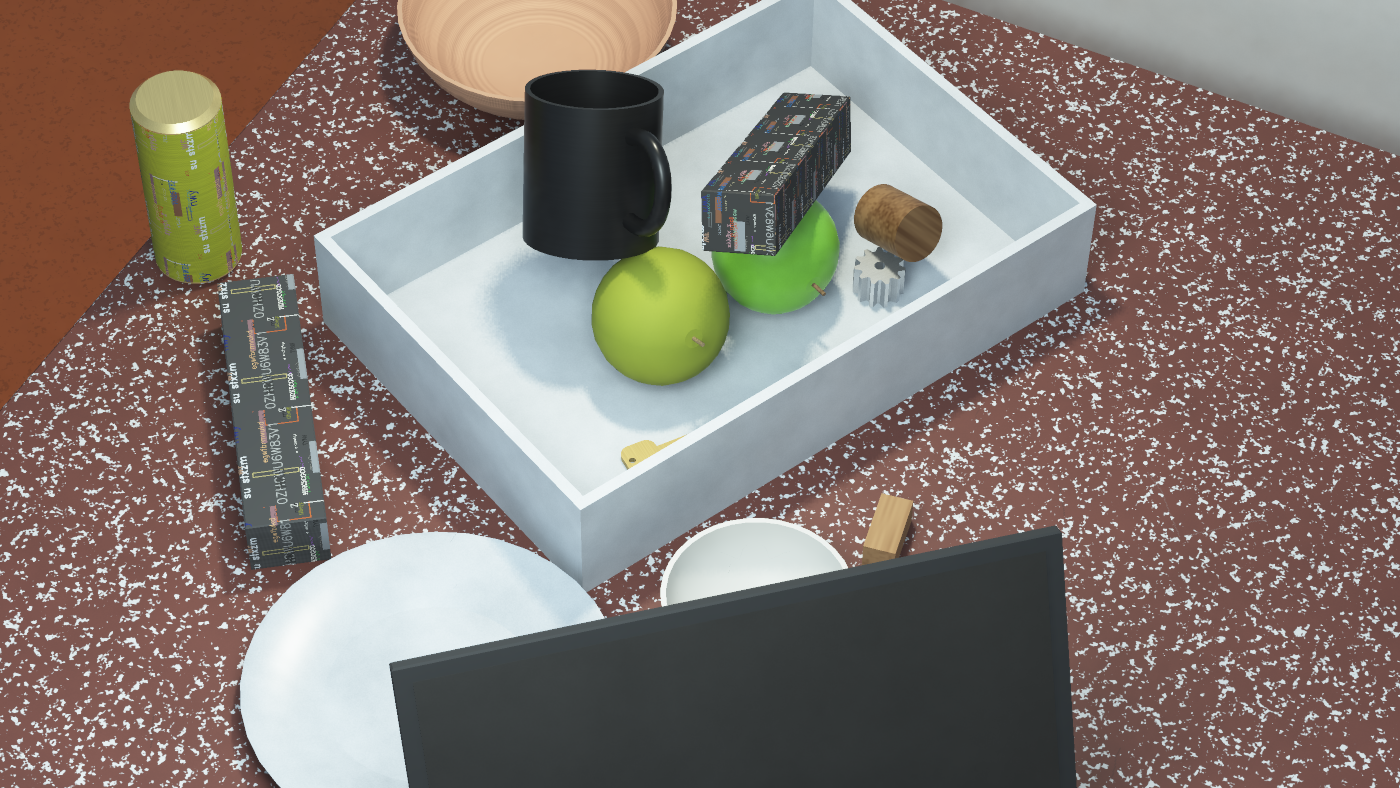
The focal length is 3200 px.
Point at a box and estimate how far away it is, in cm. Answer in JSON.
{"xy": [776, 174], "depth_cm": 180.3}
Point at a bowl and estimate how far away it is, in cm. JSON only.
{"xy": [528, 42], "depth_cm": 207.8}
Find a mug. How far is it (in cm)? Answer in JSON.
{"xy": [594, 165], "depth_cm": 181.3}
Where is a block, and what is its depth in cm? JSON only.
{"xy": [887, 529], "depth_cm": 179.7}
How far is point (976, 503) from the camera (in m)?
1.83
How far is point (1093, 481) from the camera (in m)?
1.84
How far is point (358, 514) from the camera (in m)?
1.82
